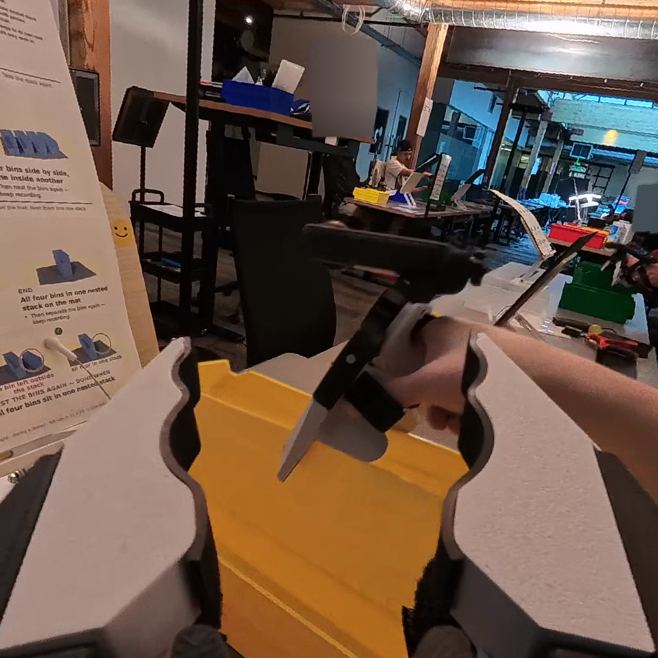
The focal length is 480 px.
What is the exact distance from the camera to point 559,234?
363.3cm

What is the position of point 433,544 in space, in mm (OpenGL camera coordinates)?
(65, -135, -285)

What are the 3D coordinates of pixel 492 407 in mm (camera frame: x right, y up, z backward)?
(34, -17, -99)

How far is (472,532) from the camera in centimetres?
7.1

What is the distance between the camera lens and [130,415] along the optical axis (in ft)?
0.321

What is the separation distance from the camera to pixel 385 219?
4.642m

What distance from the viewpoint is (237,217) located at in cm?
108.5

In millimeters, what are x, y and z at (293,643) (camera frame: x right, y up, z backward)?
(-25, -222, -317)

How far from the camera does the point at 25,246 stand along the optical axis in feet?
1.325

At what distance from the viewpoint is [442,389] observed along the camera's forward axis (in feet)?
0.961

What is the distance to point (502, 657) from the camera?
6.3 cm

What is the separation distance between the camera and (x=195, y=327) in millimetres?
2822
